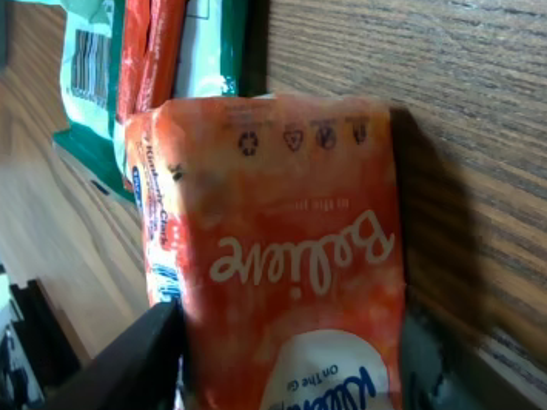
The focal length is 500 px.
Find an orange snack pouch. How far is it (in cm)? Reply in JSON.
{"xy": [265, 176], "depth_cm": 9.1}
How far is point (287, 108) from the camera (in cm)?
9.5
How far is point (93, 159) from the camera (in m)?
0.23
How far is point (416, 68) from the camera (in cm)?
10.7
